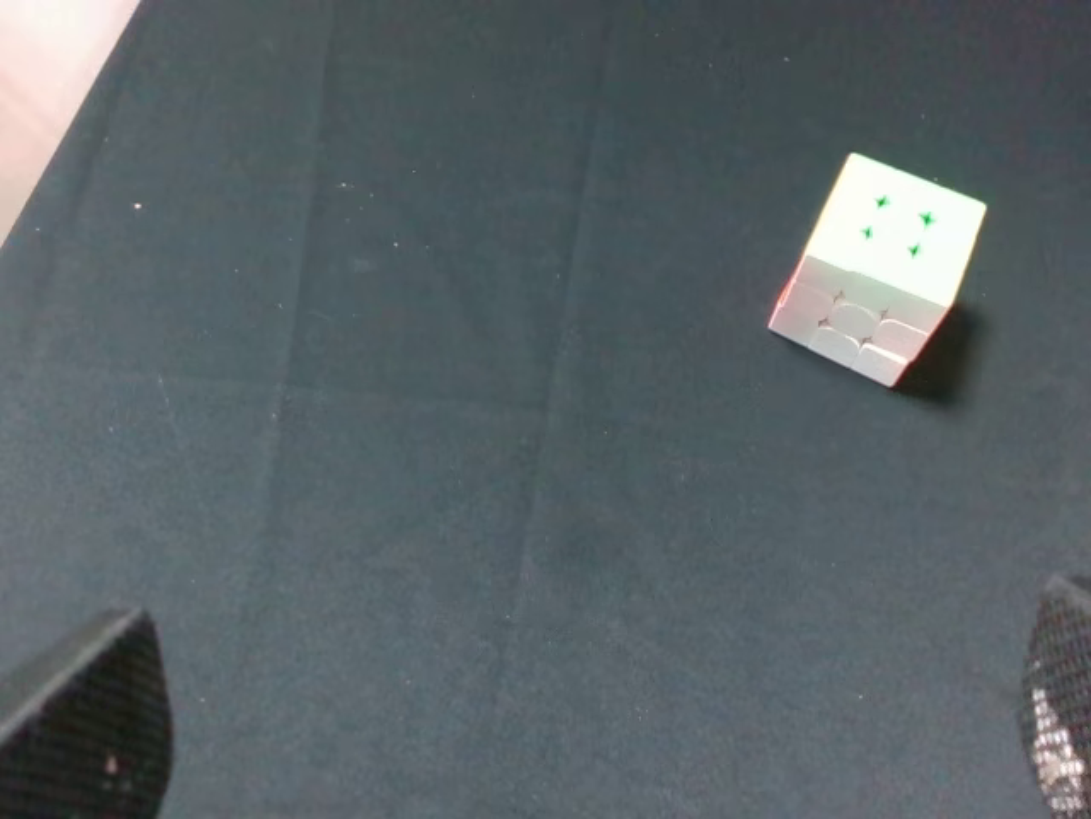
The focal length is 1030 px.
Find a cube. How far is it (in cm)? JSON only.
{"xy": [877, 280], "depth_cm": 37.6}
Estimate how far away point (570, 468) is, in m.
0.385
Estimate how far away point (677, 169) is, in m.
0.467
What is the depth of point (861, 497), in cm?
38.8
